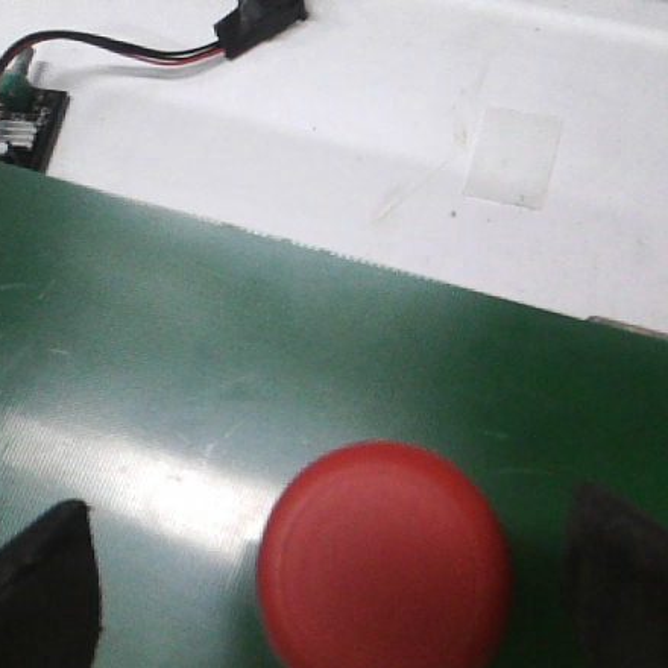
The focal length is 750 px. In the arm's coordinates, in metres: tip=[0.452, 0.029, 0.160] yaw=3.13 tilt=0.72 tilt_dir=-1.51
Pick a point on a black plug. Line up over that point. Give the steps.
Black plug: at (260, 29)
Where the gripper would land: (345, 554)
Gap right in the picture ~ -0.038 m
Gap up in the picture ~ 0.225 m
Picture right, in the arm's axes = (cos(yaw), sin(yaw)) = (cos(3.13), sin(3.13)) = (-1.000, 0.012)
Picture up, in the arm's axes = (-sin(yaw), cos(yaw)) = (-0.012, -1.000)
Move = gap right * picture right + gap up * picture up = -0.038 * (-1.000, 0.012) + 0.225 * (-0.012, -1.000) = (0.035, -0.225) m
Target = tip + move = (0.452, 0.029) + (0.035, -0.225) = (0.487, -0.196) m
Length of the move = sqrt(0.035**2 + (-0.225)**2) = 0.228 m
Lined up before the move (within 0.02 m)? 0.228 >= 0.02, so no
